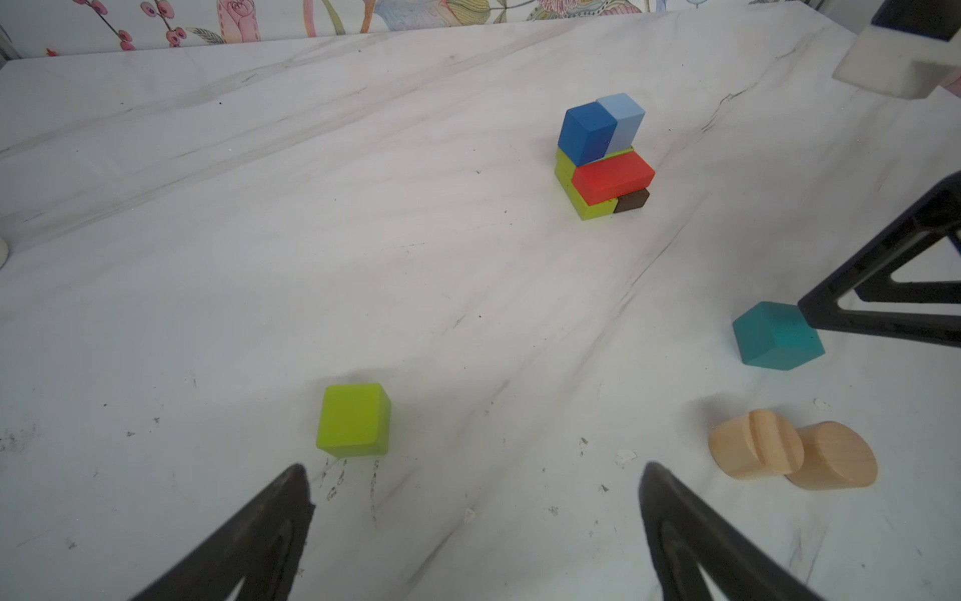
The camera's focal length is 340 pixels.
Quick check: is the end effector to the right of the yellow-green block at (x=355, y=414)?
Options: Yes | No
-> Yes
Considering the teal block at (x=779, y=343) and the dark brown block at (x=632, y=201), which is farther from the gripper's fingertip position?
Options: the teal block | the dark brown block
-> the dark brown block
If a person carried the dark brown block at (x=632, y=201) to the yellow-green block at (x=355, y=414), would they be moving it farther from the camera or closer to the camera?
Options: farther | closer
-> closer
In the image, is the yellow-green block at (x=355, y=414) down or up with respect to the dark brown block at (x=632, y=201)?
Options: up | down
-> down
